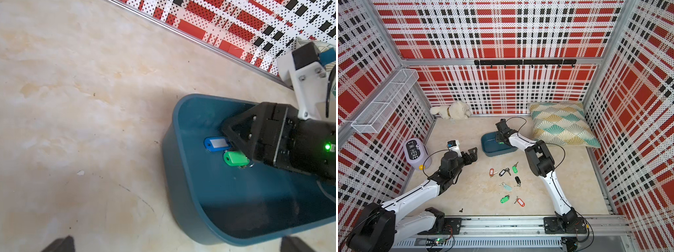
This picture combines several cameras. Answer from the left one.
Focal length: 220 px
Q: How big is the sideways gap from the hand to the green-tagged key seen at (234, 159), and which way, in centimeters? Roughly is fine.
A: Right: 9 centimeters
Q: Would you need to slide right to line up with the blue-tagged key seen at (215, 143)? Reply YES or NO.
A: YES
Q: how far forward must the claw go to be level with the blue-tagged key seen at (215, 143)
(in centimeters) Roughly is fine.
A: About 22 centimeters
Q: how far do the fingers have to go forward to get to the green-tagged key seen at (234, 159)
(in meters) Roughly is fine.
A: About 0.21 meters
